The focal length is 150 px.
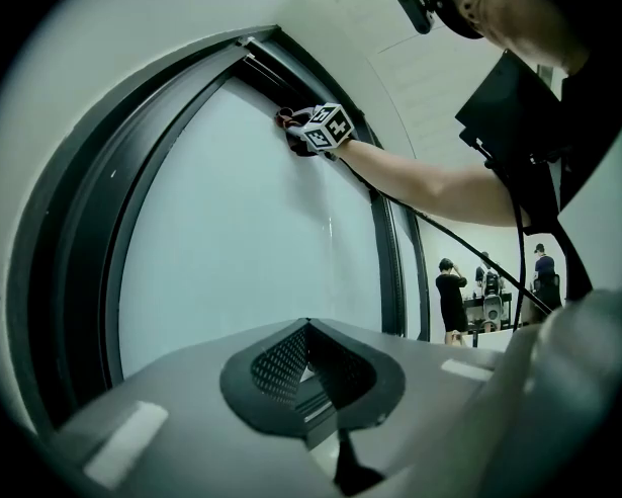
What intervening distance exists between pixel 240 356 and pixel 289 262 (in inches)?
10.12

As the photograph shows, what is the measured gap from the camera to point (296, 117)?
339mm

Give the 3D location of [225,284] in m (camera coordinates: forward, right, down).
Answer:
(0.215, -0.133, 0.056)

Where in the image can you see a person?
(452, 293)

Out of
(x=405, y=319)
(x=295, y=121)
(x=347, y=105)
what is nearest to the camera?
(x=295, y=121)

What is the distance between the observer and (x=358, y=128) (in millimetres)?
1032

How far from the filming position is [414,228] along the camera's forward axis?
2.06 metres

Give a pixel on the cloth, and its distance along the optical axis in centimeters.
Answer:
(303, 148), 38.0 centimeters

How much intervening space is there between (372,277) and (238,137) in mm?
654

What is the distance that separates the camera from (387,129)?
1229mm

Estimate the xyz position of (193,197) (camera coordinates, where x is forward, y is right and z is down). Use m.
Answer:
(0.199, -0.186, -0.081)

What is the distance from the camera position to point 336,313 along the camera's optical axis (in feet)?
1.29

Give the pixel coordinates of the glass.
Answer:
(248,232)

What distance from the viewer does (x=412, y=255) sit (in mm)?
1719

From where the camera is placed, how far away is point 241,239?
24.8 cm

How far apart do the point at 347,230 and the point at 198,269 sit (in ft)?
1.48

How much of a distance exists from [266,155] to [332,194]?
0.25 meters

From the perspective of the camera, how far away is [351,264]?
0.50 m

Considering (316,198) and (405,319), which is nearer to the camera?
(316,198)

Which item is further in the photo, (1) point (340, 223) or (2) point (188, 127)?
(1) point (340, 223)
